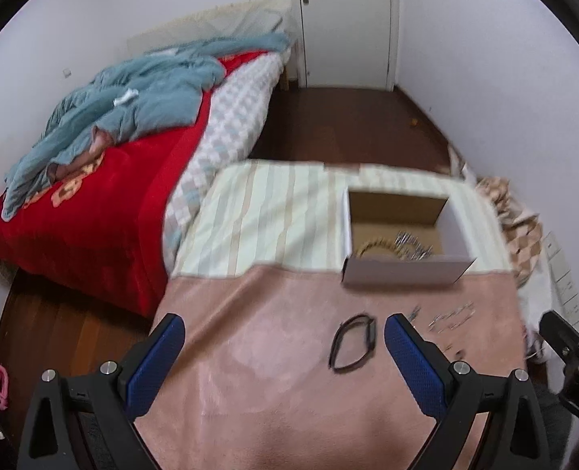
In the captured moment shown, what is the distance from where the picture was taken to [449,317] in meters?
0.286

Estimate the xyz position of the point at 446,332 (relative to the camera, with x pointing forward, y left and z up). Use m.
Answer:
(0.273, -0.218, -0.133)

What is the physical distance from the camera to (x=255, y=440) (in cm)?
20.9

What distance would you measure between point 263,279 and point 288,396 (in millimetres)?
156

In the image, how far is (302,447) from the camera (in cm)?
20.3

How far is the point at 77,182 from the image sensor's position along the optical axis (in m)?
0.490

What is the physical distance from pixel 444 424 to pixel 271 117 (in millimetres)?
1854

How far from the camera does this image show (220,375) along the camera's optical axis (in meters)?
0.262

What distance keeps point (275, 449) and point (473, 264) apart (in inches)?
15.87

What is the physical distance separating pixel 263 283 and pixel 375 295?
0.513 ft

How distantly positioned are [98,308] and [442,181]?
4.111 feet

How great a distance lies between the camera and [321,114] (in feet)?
5.409

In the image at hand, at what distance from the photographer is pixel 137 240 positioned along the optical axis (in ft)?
1.268

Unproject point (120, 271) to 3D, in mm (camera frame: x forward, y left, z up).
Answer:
(442, 367, -76)

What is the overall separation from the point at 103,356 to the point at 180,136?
32.96 inches

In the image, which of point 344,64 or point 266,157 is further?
point 344,64

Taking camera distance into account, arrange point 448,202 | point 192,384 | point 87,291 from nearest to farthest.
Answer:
point 192,384
point 448,202
point 87,291

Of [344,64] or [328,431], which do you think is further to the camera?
[344,64]

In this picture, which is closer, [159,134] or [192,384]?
[192,384]

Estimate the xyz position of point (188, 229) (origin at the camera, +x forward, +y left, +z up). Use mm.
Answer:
(414, 178, 10)

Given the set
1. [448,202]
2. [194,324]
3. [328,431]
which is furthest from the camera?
[448,202]

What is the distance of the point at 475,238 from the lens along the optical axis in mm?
363

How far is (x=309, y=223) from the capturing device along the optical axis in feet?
1.281
